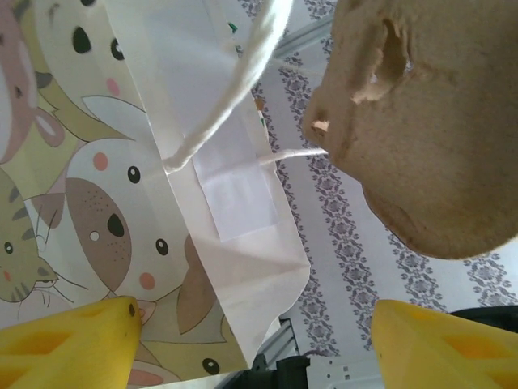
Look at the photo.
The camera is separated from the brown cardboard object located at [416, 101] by 8.1 centimeters.
